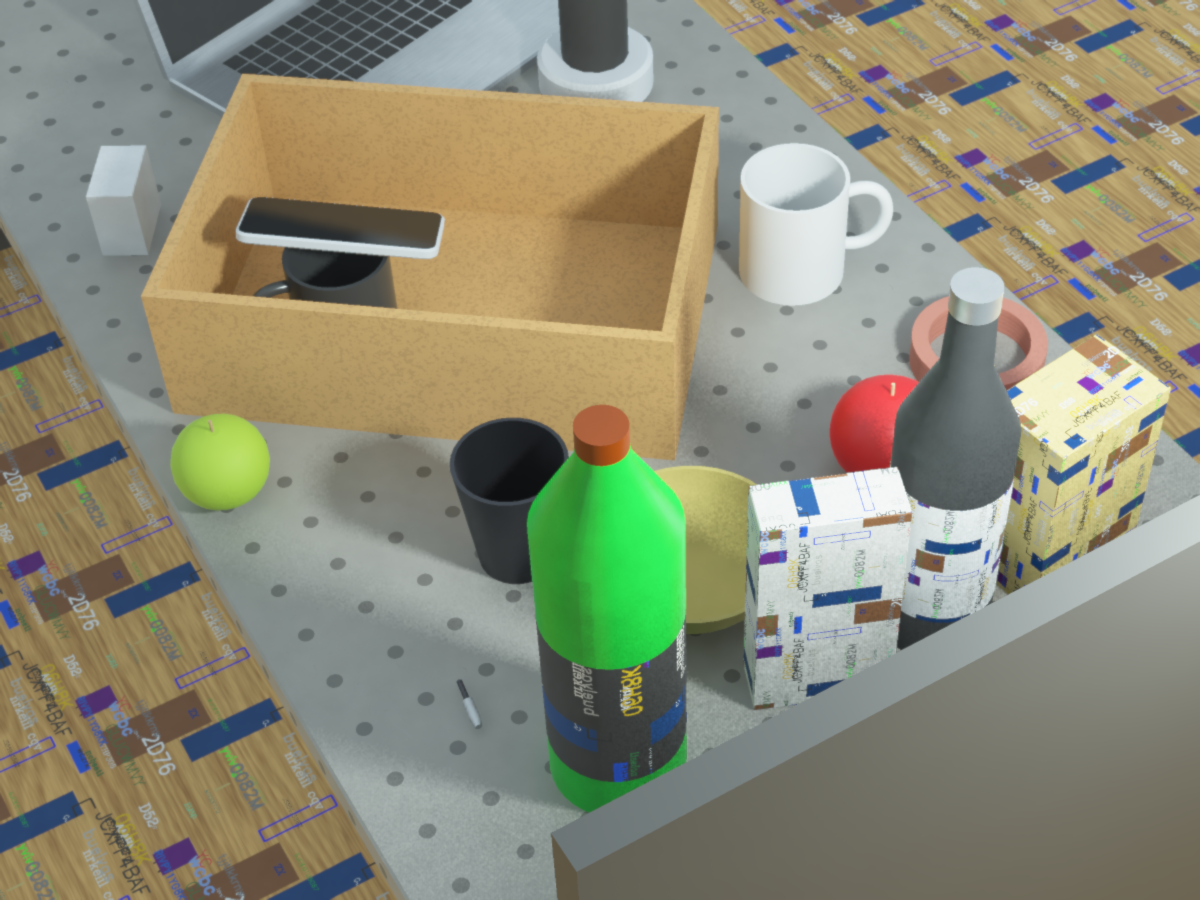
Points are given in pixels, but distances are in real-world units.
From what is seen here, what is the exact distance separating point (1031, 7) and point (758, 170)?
5.001ft

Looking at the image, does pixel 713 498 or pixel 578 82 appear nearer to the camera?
pixel 713 498

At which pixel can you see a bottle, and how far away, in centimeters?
(956, 465), 119.9 centimeters

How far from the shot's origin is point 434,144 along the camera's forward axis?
5.287ft

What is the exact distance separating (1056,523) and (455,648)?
1.326 ft

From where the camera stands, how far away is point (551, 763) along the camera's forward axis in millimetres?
1271

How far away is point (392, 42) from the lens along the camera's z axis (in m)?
1.803

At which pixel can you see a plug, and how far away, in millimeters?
[470, 706], 1315 millimeters

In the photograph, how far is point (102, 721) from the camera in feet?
6.997

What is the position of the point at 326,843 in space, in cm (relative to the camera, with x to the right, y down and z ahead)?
(-27.4, 39.4, 202.2)

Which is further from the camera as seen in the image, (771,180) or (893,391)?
(771,180)

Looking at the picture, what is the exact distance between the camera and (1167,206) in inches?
103.50

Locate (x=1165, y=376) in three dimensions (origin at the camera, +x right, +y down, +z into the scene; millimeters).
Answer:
(678, -88, 2421)

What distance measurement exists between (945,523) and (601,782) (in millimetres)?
264

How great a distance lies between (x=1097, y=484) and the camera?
1298 mm

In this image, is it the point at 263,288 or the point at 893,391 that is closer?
the point at 893,391

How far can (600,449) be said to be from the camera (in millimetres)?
1056

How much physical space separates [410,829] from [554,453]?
0.888ft

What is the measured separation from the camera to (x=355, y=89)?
5.193 feet
